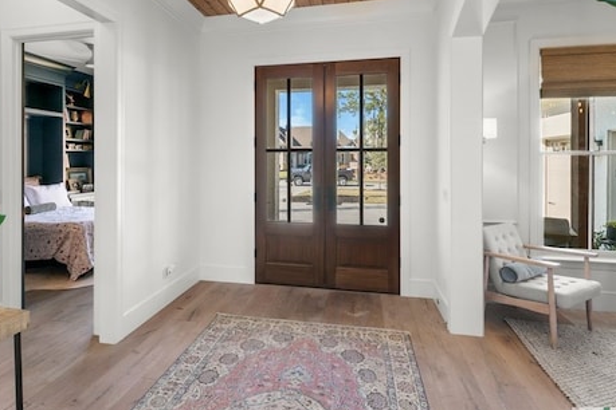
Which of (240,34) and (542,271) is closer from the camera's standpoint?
(542,271)

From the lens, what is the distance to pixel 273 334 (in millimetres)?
2992

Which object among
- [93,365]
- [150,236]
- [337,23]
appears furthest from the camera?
[337,23]

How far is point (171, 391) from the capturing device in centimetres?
223

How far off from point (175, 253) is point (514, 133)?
3.47 metres

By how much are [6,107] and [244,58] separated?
2281 mm

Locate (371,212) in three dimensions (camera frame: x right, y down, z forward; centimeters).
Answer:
(64, 6, 400)

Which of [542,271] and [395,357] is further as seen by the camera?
[542,271]

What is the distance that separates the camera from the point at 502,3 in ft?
11.8

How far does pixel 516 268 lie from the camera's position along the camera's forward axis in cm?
318

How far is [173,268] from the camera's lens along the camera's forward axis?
363 centimetres

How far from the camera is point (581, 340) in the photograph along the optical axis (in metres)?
3.05

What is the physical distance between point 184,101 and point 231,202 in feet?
3.97

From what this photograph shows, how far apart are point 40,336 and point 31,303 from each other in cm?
87

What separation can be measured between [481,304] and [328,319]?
1.20m

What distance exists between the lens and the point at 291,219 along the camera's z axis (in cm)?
413

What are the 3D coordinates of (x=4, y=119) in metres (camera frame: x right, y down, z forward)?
(-2.55, -0.72, 2.96)

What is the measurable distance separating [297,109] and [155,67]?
1503 mm

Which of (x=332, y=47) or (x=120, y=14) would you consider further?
(x=332, y=47)

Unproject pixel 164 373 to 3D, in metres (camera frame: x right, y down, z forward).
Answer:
(-0.92, 1.06, 2.42)

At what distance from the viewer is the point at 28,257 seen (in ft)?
13.5

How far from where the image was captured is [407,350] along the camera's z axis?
2.84 metres

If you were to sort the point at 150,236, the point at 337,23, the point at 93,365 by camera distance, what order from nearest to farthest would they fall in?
the point at 93,365
the point at 150,236
the point at 337,23
